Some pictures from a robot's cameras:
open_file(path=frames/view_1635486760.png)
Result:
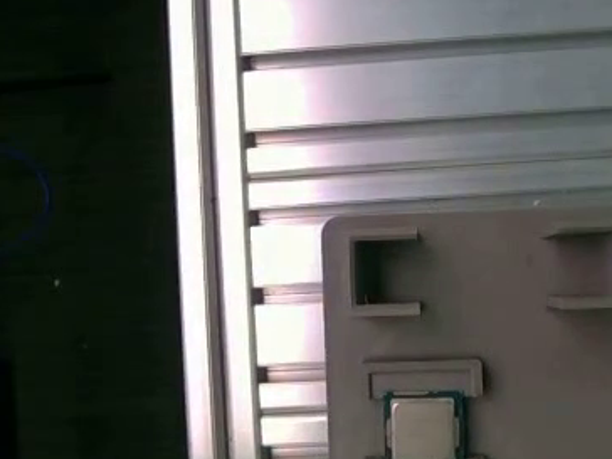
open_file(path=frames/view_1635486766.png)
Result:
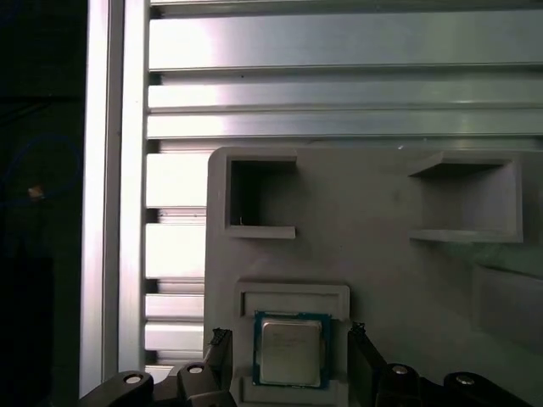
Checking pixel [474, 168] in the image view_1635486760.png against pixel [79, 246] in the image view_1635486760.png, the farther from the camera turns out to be pixel [79, 246] in the image view_1635486760.png.
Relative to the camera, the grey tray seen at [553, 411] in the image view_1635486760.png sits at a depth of 310 millimetres.
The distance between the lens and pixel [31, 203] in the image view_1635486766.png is 1067 millimetres.
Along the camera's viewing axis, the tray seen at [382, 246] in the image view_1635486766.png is 179 millimetres out.
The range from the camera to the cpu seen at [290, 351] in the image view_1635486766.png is 164 millimetres.
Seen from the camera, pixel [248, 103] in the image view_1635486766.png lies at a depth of 191 millimetres.
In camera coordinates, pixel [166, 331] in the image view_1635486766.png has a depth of 189 millimetres.
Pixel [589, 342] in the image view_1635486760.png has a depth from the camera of 310 millimetres.
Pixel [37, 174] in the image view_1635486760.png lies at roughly 1304 millimetres from the camera.
